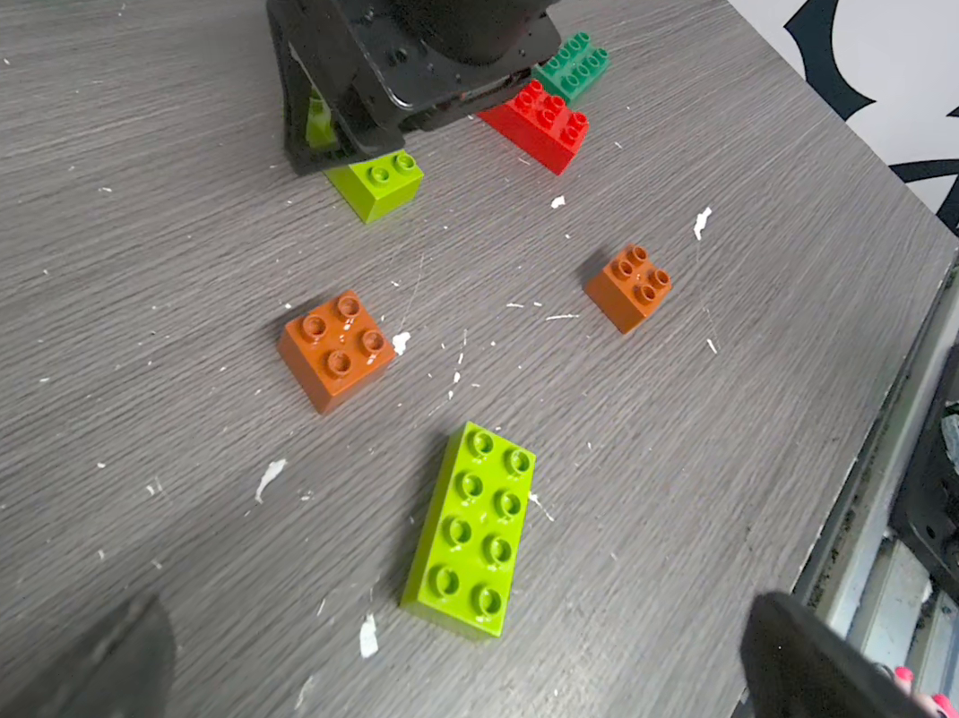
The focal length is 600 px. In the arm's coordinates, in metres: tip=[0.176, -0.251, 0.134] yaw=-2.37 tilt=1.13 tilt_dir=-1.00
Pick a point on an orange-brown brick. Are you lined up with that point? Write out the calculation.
Orange-brown brick: pixel (332, 344)
Going straight down, the gripper lands at: (296, 689)
Offset right in the picture ~ -0.005 m (as if seen from straight overhead; perspective puts the point's pixel right of the landing spot)
Offset up in the picture ~ 0.104 m
Picture right, in the arm's axes = (cos(yaw), sin(yaw)) = (cos(-2.37), sin(-2.37)) = (-0.717, -0.697)
Picture up, in the arm's axes = (-sin(yaw), cos(yaw)) = (0.697, -0.717)
Move = offset right * picture right + offset up * picture up = -0.005 * (-0.717, -0.697) + 0.104 * (0.697, -0.717) = (0.076, -0.071) m
Goal = tip + move = (0.176, -0.251) + (0.076, -0.071) = (0.252, -0.322) m
Distance to move = sqrt(0.076**2 + (-0.071)**2) = 0.104 m
Lined up (within 0.02 m)? 0.104 >= 0.02, so no
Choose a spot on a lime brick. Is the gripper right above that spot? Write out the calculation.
Lime brick: pixel (475, 519)
Going straight down, the gripper lands at: (296, 689)
Offset right in the picture ~ 0.054 m
Offset up in the picture ~ 0.050 m
Picture right, in the arm's axes = (cos(yaw), sin(yaw)) = (cos(-2.37), sin(-2.37)) = (-0.717, -0.697)
Picture up, in the arm's axes = (-sin(yaw), cos(yaw)) = (0.697, -0.717)
Move = offset right * picture right + offset up * picture up = 0.054 * (-0.717, -0.697) + 0.050 * (0.697, -0.717) = (-0.004, -0.073) m
Goal = tip + move = (0.176, -0.251) + (-0.004, -0.073) = (0.172, -0.324) m
Distance to move = sqrt((-0.004)**2 + (-0.073)**2) = 0.073 m
Lined up (within 0.02 m)? 0.073 >= 0.02, so no
